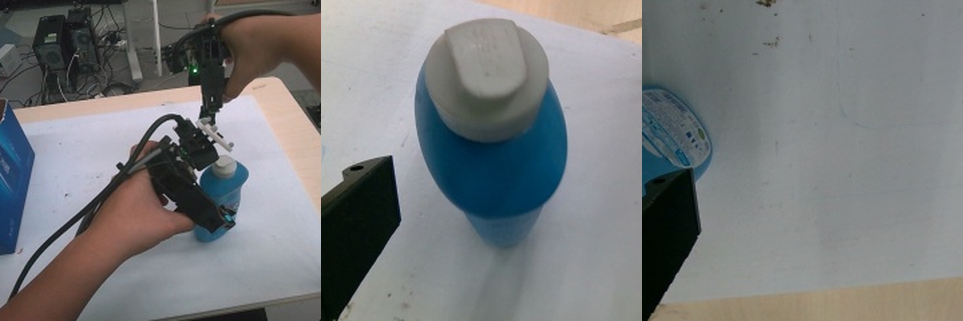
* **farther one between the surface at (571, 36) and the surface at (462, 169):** the surface at (571, 36)
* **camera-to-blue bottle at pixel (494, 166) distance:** 9 cm
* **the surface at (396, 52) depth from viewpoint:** 32 cm
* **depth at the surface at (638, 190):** 26 cm
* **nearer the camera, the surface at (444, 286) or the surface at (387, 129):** the surface at (444, 286)
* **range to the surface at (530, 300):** 23 cm
